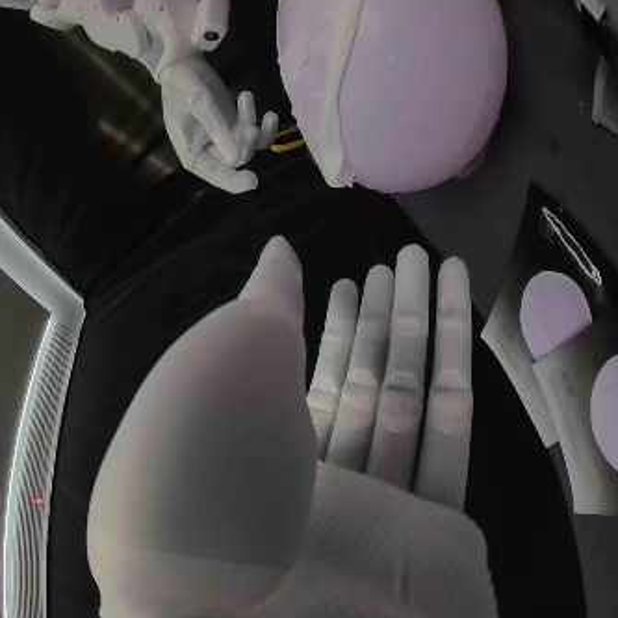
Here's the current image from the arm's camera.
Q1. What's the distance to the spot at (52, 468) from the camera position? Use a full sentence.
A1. Seen from the camera, the spot at (52, 468) lies at a depth of 755 mm.

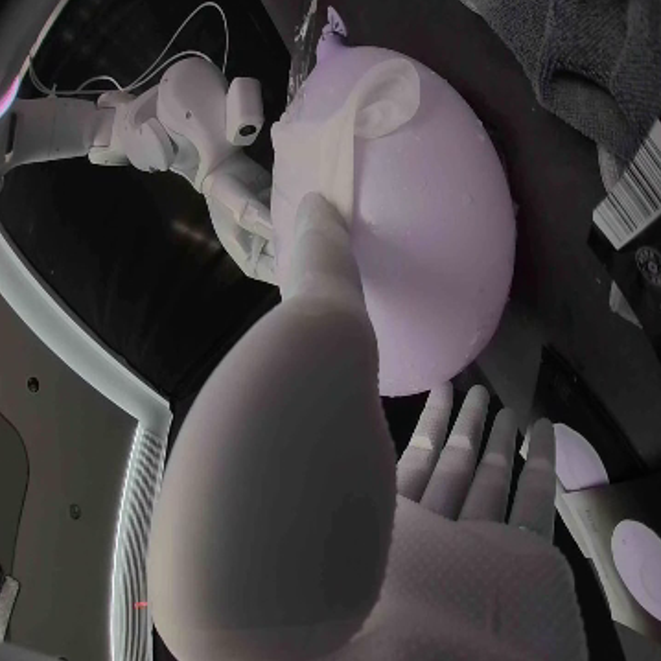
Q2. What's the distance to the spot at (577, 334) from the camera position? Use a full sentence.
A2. Seen from the camera, the spot at (577, 334) lies at a depth of 106 mm.

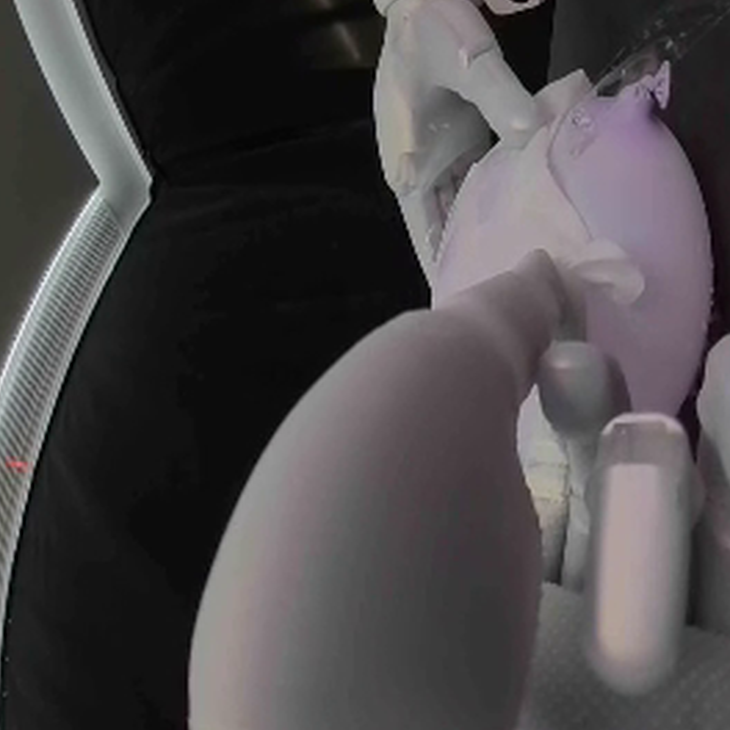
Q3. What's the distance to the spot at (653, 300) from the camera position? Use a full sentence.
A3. Seen from the camera, the spot at (653, 300) lies at a depth of 107 mm.

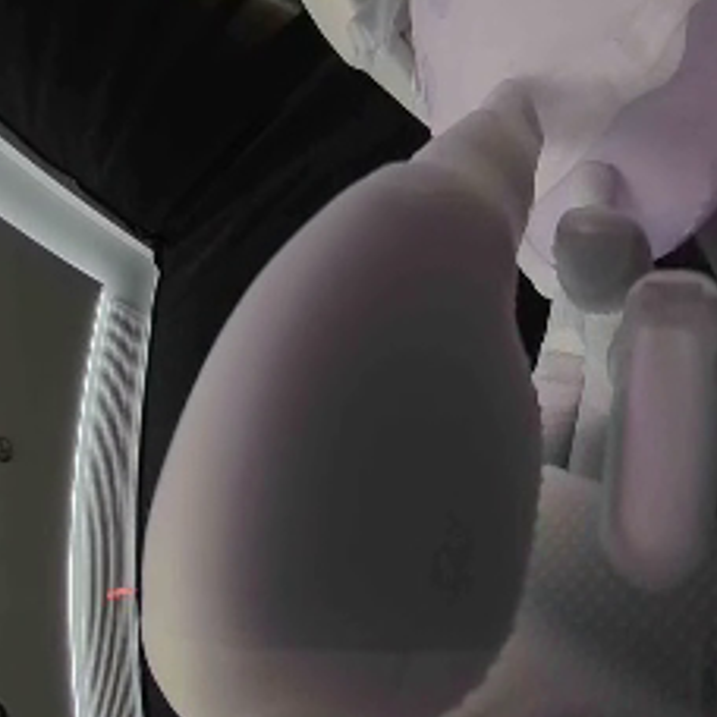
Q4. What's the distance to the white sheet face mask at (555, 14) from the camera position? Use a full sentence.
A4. Seen from the camera, the white sheet face mask at (555, 14) lies at a depth of 98 mm.

